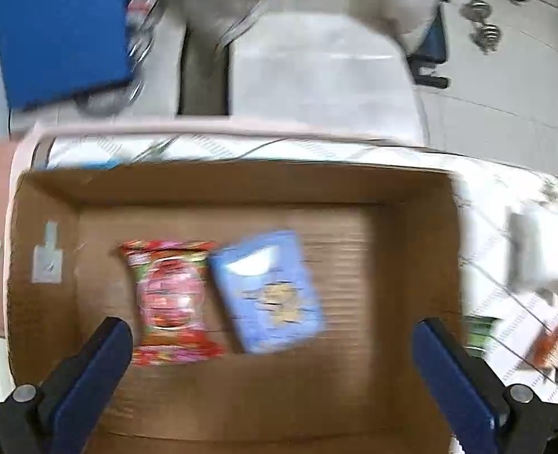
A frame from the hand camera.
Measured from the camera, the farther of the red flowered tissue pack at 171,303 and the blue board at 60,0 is the blue board.
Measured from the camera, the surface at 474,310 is 36.2 centimeters away.
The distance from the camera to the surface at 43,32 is 51.2 centimeters.
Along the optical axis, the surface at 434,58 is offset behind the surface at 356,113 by 43.1 centimeters.
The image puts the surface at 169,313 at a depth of 28.8 centimeters.
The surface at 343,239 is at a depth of 33.0 centimeters.
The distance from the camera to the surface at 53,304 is 24.2 centimeters.
